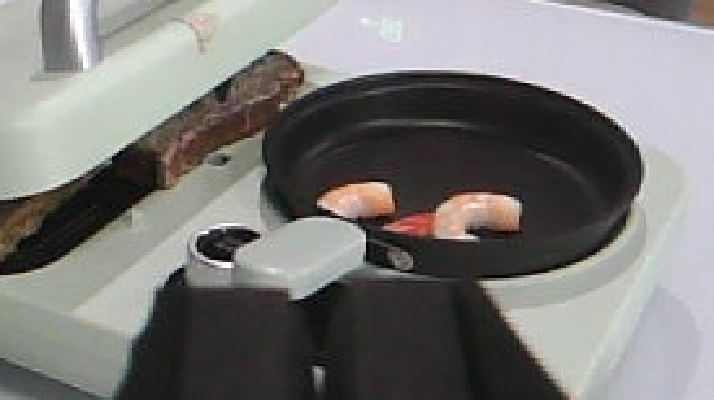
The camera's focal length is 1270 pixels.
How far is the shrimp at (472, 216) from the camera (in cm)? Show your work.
Real span ≈ 3.5 cm
Edges: (434, 216), (520, 216)
Span in the image = 520 − 434 = 86 px
Depth = focal length × real span / span in the image = 1270 × 3.5 / 86 = 51.7 cm
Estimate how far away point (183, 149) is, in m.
0.57
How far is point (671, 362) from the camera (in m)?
0.55
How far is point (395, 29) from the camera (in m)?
0.91
